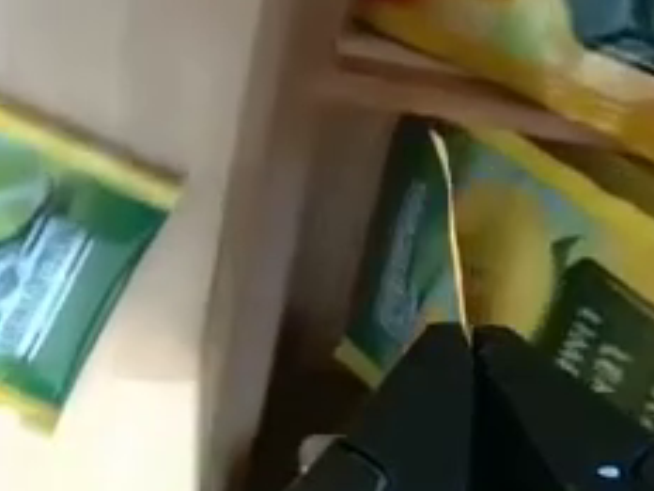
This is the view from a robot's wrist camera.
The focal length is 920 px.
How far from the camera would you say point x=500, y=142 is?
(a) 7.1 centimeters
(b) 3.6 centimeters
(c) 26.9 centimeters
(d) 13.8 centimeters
(d)

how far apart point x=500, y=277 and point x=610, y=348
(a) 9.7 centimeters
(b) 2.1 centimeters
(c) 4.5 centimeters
(b)

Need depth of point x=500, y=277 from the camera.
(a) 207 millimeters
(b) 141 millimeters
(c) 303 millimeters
(b)

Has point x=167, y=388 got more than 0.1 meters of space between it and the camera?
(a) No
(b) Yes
(b)

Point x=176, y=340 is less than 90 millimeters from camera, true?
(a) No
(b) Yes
(a)

